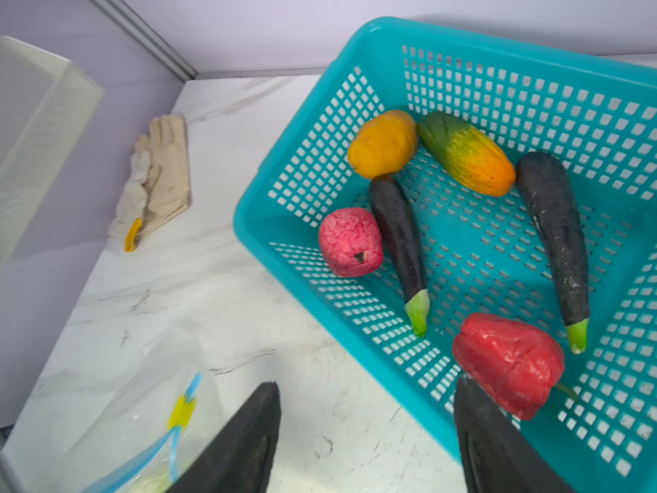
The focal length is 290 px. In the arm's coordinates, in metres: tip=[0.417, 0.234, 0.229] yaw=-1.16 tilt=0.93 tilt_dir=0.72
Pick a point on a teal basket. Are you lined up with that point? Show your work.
Teal basket: pixel (268, 247)
Spot straight below the gripper: (433, 375)
Offset right in the image ≈ -0.137 m
Offset up in the image ≈ 0.101 m
Image right, in the arm's axes = (cos(yaw), sin(yaw)) = (cos(-1.16), sin(-1.16)) = (0.399, -0.917)
Image up, in the arm's axes = (-sin(yaw), cos(yaw)) = (0.917, 0.399)
Move = offset right × image right + offset up × image up = -0.137 × (0.399, -0.917) + 0.101 × (0.917, 0.399) = (0.038, 0.166) m
Target = tip + move = (0.417, 0.234) + (0.038, 0.166) = (0.455, 0.400) m
Length of the move = √(0.038² + 0.166²) = 0.170 m
Lined up (within 0.02 m)? 0.170 ≥ 0.02, so no
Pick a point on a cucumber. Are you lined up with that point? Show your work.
Cucumber: pixel (464, 153)
Spot straight below the gripper: (433, 375)
Offset right in the image ≈ 0.046 m
Offset up in the image ≈ 0.183 m
Image right, in the arm's axes = (cos(yaw), sin(yaw)) = (cos(-1.16), sin(-1.16)) = (0.399, -0.917)
Image up, in the arm's axes = (-sin(yaw), cos(yaw)) = (0.917, 0.399)
Move = offset right × image right + offset up × image up = 0.046 × (0.399, -0.917) + 0.183 × (0.917, 0.399) = (0.186, 0.031) m
Target = tip + move = (0.417, 0.234) + (0.186, 0.031) = (0.603, 0.265) m
Length of the move = √(0.186² + 0.031²) = 0.189 m
Lined up (within 0.02 m)? 0.189 ≥ 0.02, so no
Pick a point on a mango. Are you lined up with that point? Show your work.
Mango: pixel (382, 143)
Spot straight below the gripper: (433, 375)
Offset right in the image ≈ -0.034 m
Offset up in the image ≈ 0.210 m
Image right, in the arm's axes = (cos(yaw), sin(yaw)) = (cos(-1.16), sin(-1.16)) = (0.399, -0.917)
Image up, in the arm's axes = (-sin(yaw), cos(yaw)) = (0.917, 0.399)
Move = offset right × image right + offset up × image up = -0.034 × (0.399, -0.917) + 0.210 × (0.917, 0.399) = (0.179, 0.115) m
Target = tip + move = (0.417, 0.234) + (0.179, 0.115) = (0.596, 0.349) m
Length of the move = √(0.179² + 0.115²) = 0.213 m
Lined up (within 0.02 m)? 0.213 ≥ 0.02, so no
